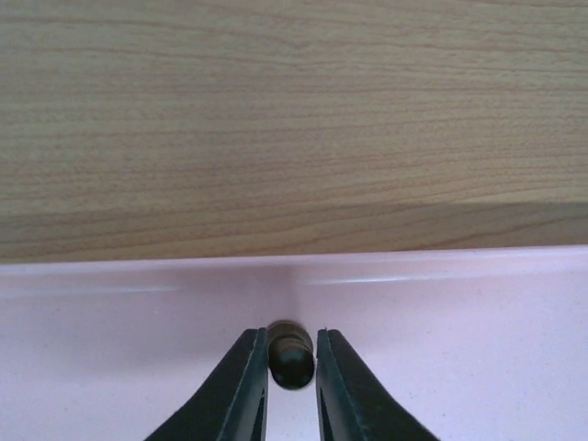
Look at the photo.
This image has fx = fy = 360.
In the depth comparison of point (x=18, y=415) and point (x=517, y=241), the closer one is point (x=18, y=415).
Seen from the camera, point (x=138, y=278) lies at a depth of 10 cm.
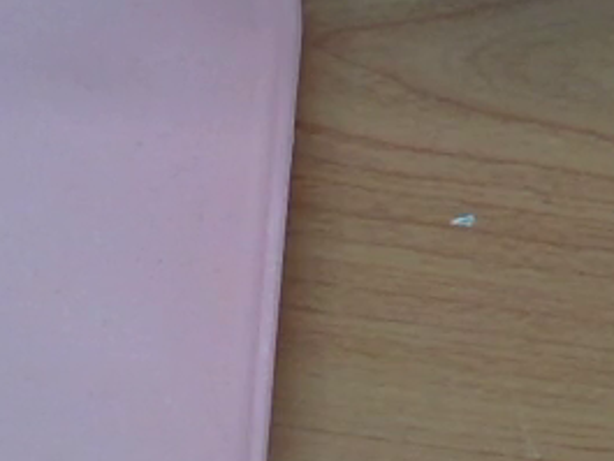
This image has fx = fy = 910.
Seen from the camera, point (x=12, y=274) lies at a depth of 18 cm.
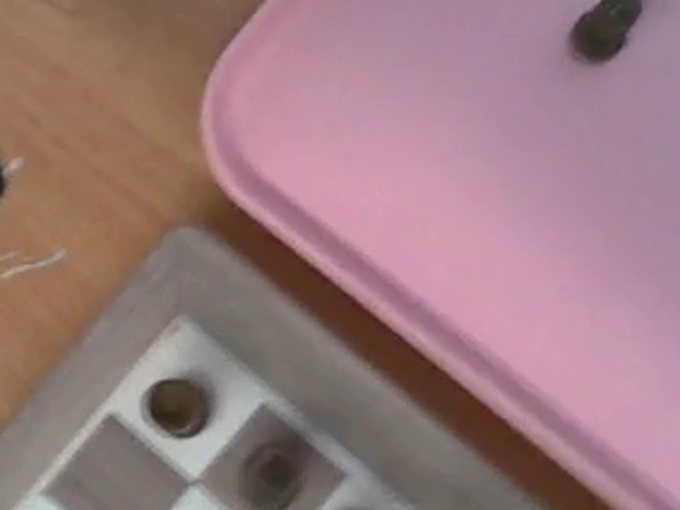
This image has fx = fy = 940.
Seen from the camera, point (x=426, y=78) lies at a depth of 30 cm.
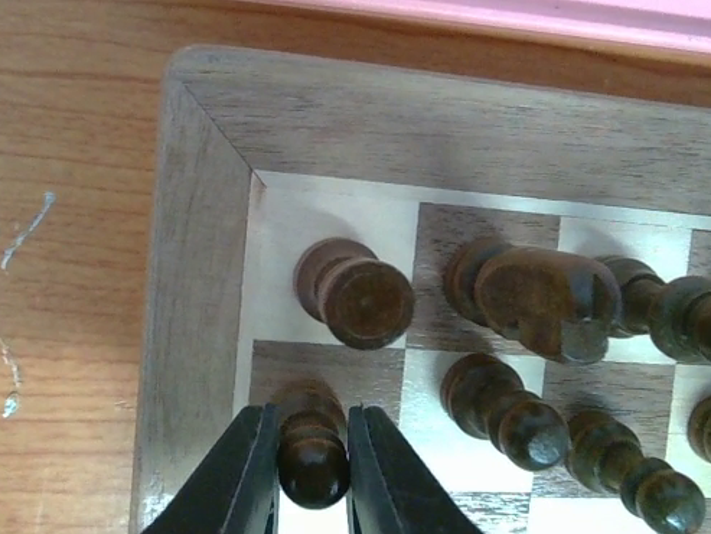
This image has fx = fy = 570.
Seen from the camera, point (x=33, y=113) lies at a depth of 12 cm.
